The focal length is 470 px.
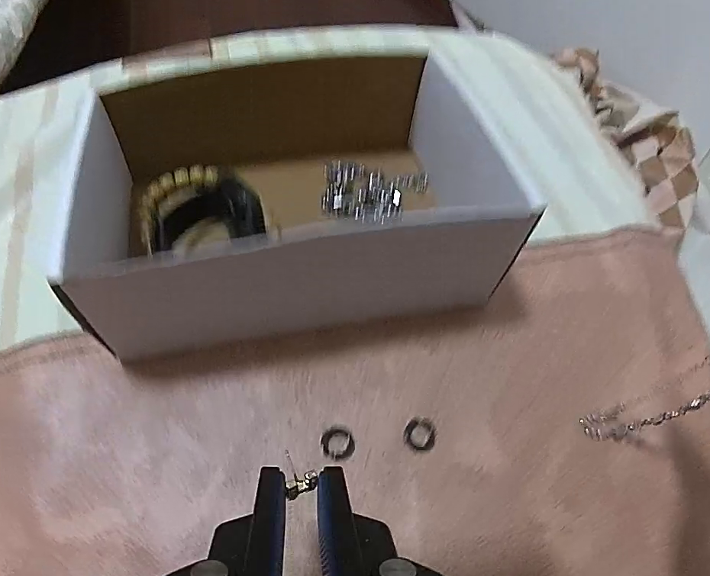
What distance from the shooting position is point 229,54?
338mm

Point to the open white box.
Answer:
(294,291)

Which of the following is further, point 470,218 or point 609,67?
point 609,67

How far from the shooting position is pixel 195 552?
0.15 m

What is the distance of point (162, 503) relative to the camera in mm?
163

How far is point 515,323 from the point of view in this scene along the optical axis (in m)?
0.23

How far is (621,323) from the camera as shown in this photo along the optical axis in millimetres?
235

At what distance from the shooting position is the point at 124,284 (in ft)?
0.48

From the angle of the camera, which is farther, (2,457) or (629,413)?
(629,413)

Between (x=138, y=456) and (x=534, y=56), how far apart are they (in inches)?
16.93

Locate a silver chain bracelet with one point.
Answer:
(668, 409)

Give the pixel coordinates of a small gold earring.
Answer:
(298, 485)

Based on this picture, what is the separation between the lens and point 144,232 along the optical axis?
0.23 meters

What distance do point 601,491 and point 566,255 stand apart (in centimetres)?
13.3

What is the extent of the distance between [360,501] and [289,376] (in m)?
0.06

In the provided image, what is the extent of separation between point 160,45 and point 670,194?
4.346 feet

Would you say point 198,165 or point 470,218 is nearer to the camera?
point 470,218

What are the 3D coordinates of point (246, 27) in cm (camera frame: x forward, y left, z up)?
(124.6, 29.7, 80.6)

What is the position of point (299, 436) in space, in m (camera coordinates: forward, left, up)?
(0.186, 0.022, -0.061)

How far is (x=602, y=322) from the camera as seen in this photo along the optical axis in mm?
234
